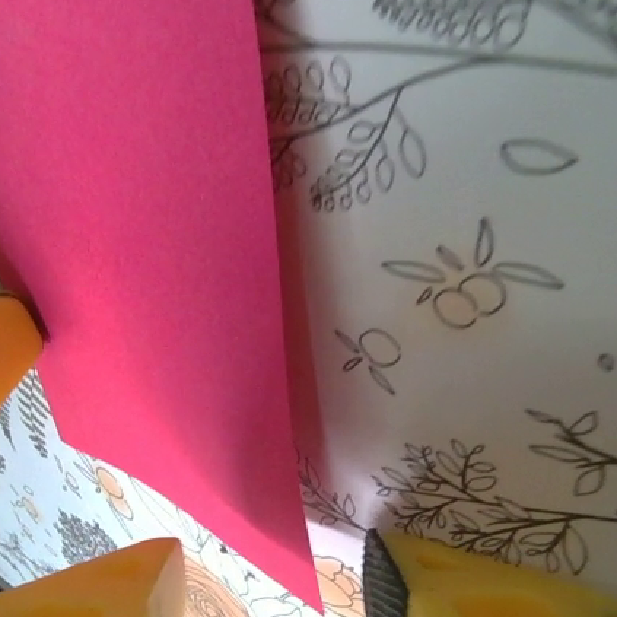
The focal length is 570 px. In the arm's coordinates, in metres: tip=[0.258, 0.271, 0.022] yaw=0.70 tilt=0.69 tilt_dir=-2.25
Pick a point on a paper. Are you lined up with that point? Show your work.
Paper: pixel (96, 120)
Where the gripper would land, going straight down: (310, 524)
Error right in the picture ≈ -0.041 m
Error up in the picture ≈ 0.063 m
Picture right, in the arm's axes = (cos(yaw), sin(yaw)) = (cos(0.70), sin(0.70)) = (0.765, 0.644)
Picture up, in the arm's axes = (-sin(yaw), cos(yaw)) = (-0.644, 0.765)
Move = error right × picture right + error up × picture up = -0.041 × (0.765, 0.644) + 0.063 × (-0.644, 0.765) = (-0.072, 0.022) m
Goal = tip + move = (0.258, 0.271) + (-0.072, 0.022) = (0.186, 0.293) m
Distance to move = √((-0.072)² + 0.022²) = 0.075 m
Lined up (within 0.02 m)? 0.075 ≥ 0.02, so no
